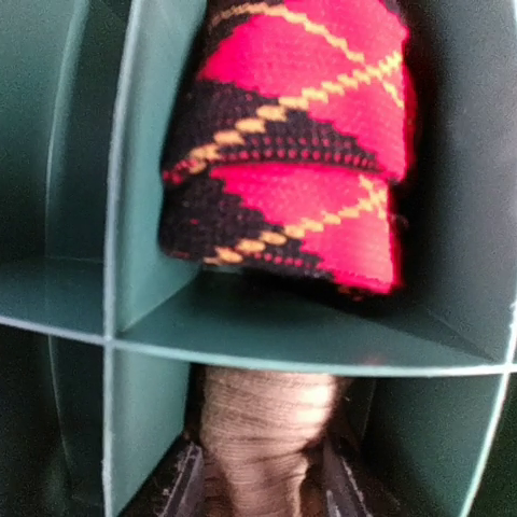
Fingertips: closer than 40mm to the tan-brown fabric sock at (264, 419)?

yes

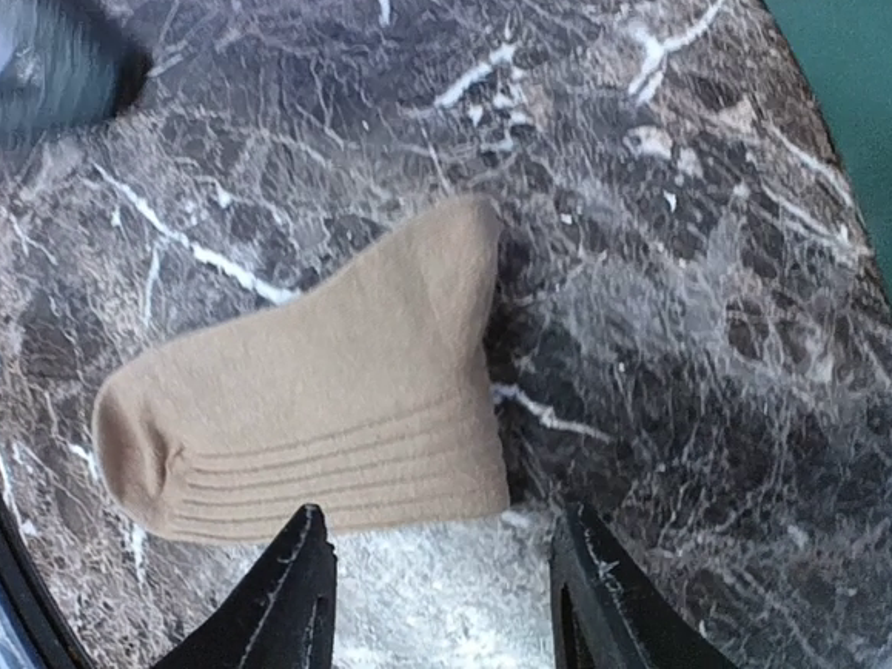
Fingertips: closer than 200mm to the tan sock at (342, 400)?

yes

